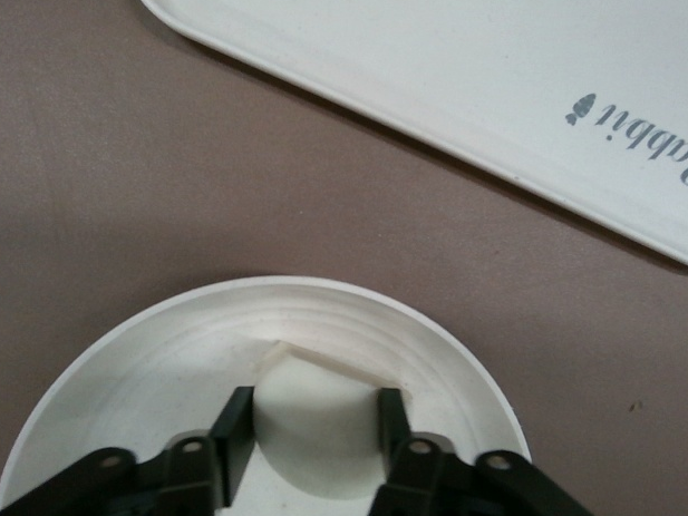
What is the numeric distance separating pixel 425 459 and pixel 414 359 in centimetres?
6.1

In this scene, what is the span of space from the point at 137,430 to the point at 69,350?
0.137 ft

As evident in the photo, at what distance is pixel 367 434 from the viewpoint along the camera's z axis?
5.83 inches

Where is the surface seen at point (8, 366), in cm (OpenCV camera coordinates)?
(-13.0, 4.2, 16.5)

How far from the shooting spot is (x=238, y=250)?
172 mm

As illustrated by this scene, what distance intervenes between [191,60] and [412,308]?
13.1 cm

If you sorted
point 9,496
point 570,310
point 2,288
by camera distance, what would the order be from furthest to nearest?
point 570,310, point 2,288, point 9,496

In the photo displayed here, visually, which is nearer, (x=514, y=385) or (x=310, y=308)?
(x=310, y=308)

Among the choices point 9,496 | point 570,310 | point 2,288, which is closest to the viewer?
point 9,496

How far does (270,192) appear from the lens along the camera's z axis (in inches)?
6.78

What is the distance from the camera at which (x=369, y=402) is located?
149 mm

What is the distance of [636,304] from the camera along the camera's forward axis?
190 mm

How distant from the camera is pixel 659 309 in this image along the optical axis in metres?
0.191

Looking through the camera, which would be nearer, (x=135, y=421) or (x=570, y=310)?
(x=135, y=421)

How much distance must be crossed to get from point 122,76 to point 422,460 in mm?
170

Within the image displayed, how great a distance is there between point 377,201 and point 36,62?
13.9cm

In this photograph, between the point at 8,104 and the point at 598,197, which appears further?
the point at 598,197

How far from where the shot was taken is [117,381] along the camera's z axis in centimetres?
15.6

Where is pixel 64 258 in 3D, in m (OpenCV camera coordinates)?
(-0.108, 0.000, 0.165)

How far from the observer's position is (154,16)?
0.166m

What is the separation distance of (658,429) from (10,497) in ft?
0.848

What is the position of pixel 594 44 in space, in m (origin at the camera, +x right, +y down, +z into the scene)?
(0.105, -0.089, 0.180)

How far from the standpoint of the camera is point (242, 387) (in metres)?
0.156
